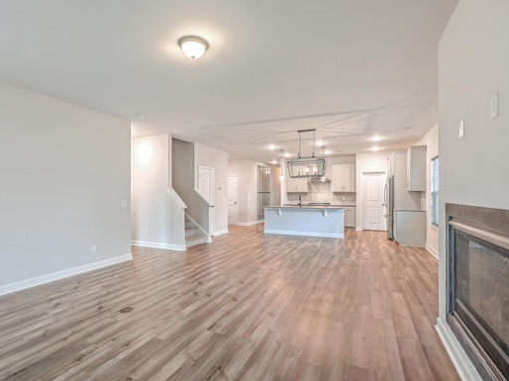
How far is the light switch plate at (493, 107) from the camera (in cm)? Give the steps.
Endpoints: (494, 93), (494, 118)
Actual size ~ 13.5 cm
Apparent size = 118 - 93 = 25 px
Focal length ~ 260 px
Depth = focal length * actual size / apparent size = 260 * 13.5 / 25 = 140.4 cm
